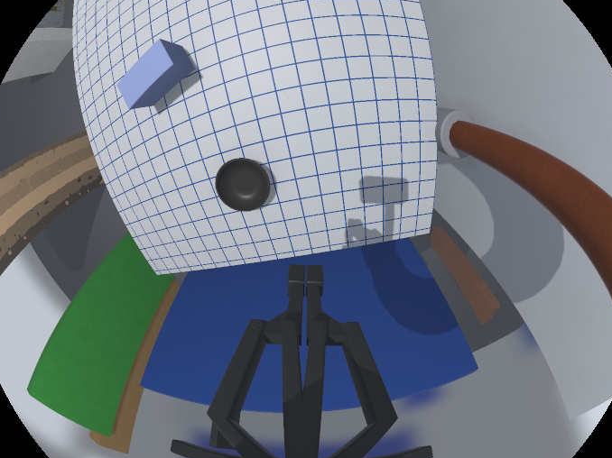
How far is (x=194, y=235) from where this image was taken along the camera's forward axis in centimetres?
41.0

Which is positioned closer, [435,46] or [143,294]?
[435,46]

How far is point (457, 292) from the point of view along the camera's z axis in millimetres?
1721

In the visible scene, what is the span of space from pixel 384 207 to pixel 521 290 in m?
0.297

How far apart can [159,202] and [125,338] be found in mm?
1170

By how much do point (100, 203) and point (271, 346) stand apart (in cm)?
178.6

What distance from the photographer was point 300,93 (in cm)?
27.5

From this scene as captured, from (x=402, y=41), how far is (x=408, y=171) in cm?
22.9

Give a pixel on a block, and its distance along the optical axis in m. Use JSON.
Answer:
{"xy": [154, 74], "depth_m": 0.186}

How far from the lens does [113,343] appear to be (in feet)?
2.444

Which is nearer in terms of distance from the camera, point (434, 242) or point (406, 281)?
point (406, 281)

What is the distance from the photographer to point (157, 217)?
38.4cm

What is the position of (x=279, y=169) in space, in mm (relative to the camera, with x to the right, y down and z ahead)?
(-44, -97, 342)

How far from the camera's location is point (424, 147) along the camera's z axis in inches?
12.43

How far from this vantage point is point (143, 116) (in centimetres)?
27.1

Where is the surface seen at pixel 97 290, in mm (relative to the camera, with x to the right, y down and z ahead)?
(-1163, 330, 749)

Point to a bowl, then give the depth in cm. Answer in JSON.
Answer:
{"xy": [242, 184], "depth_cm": 35.0}

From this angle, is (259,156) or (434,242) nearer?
(259,156)

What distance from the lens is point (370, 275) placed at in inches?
19.33
